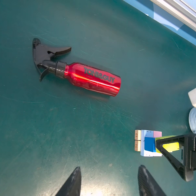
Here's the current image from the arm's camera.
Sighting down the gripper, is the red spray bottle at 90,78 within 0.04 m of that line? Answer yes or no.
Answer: No
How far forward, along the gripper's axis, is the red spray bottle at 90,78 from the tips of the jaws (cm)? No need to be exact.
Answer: Close to 16 cm.
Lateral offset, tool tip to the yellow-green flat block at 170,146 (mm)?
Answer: 131 mm to the right, more or less.
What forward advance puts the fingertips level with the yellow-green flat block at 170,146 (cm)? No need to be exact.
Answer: 11 cm forward.
